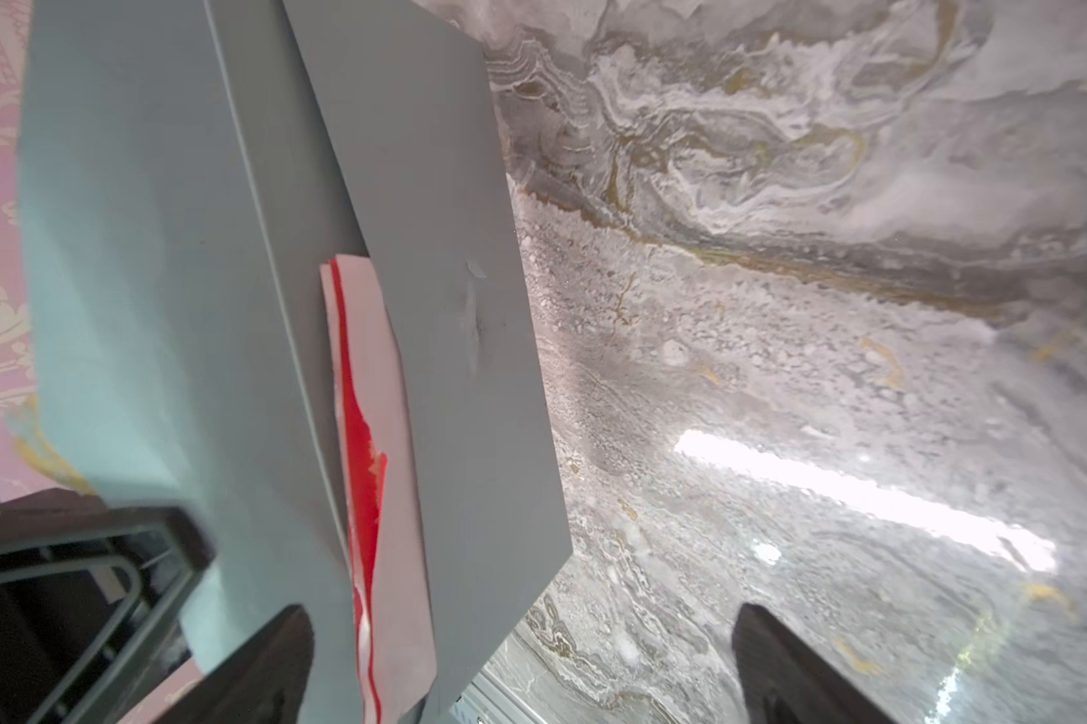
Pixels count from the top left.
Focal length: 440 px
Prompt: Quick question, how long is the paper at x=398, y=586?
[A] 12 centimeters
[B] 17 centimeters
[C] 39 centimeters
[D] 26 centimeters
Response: A

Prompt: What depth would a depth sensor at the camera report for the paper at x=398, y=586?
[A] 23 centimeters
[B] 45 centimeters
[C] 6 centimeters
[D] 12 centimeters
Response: D

